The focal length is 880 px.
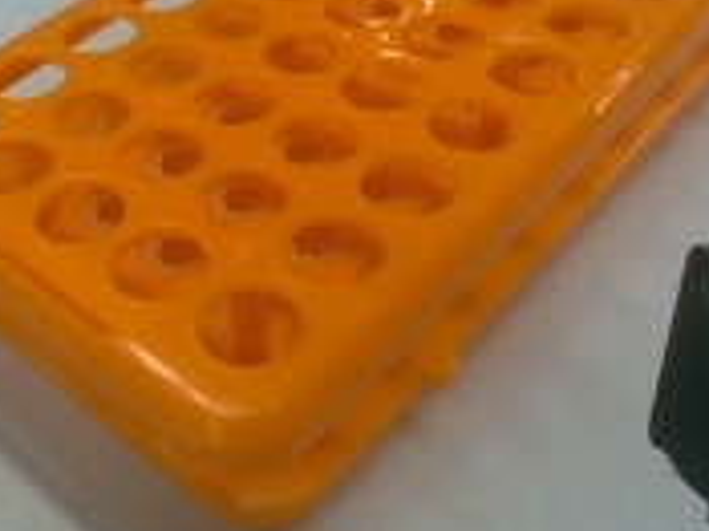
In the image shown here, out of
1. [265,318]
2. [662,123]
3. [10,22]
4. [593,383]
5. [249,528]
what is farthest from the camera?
[10,22]

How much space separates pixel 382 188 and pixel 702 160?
0.386ft

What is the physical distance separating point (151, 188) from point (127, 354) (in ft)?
0.132

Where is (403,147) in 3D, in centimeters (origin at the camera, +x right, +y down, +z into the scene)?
(0.9, -2.3, 18.2)

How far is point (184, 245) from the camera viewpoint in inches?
6.49

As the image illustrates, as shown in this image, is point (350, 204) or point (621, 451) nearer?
point (350, 204)

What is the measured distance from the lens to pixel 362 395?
0.559 ft

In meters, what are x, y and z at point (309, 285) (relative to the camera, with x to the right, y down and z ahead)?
(-0.008, 0.004, 0.156)

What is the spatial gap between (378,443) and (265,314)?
51 millimetres

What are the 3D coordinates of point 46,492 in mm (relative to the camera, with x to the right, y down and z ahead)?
(-65, 48, 178)

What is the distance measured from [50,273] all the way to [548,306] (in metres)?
0.121

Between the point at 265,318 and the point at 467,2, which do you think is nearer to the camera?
the point at 265,318

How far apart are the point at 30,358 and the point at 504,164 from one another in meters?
0.106

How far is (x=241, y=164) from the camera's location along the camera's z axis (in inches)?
6.97

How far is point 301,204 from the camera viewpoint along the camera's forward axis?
0.169m

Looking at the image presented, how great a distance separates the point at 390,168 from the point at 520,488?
0.070m

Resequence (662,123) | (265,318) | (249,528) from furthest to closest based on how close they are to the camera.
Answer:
(662,123), (249,528), (265,318)

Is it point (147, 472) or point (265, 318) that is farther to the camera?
point (147, 472)

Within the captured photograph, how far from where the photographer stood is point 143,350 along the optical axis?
0.145 meters

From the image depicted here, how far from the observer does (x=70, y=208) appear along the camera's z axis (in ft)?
0.559

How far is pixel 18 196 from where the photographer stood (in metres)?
0.168

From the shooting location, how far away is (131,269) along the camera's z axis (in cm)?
16.0

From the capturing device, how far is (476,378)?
0.206 m
